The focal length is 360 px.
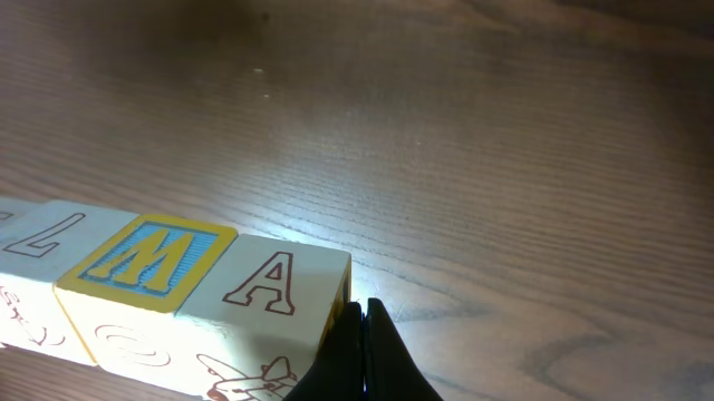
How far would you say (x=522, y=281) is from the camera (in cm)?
24.4

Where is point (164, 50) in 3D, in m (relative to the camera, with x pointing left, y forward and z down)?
(0.132, 0.250, -0.104)

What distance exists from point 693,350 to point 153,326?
1.045ft

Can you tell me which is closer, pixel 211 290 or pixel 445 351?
pixel 211 290

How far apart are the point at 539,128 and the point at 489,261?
0.092m

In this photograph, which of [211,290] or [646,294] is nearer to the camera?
[211,290]

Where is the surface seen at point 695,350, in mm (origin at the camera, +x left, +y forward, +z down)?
(-225, 237, 100)

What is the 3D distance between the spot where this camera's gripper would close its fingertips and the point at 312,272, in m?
0.019

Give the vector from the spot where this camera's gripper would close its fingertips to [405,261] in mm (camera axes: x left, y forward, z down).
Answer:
(-36, 156, 8)

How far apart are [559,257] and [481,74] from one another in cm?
13.1

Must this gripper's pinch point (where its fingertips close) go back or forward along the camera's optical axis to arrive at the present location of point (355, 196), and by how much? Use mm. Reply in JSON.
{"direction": "forward", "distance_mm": 153}

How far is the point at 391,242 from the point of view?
0.250m

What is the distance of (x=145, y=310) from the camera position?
0.084 metres

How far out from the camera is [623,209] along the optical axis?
9.03 inches

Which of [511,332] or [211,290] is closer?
[211,290]

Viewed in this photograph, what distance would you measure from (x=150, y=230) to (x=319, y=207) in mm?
149

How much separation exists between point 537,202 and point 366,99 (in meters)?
0.130

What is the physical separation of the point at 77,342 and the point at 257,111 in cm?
18.0

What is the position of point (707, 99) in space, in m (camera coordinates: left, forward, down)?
(-0.212, 0.215, -0.060)

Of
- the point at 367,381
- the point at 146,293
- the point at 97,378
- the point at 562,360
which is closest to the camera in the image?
the point at 367,381

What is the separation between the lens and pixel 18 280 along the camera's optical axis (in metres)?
0.092

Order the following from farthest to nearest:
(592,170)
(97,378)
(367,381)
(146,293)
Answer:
(97,378), (592,170), (146,293), (367,381)

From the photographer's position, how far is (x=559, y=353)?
0.814ft

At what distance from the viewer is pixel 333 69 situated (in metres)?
0.238

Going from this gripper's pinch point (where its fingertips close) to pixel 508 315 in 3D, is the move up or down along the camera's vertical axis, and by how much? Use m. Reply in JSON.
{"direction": "down", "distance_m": 0.046}

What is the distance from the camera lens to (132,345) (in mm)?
93

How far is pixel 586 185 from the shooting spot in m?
0.230
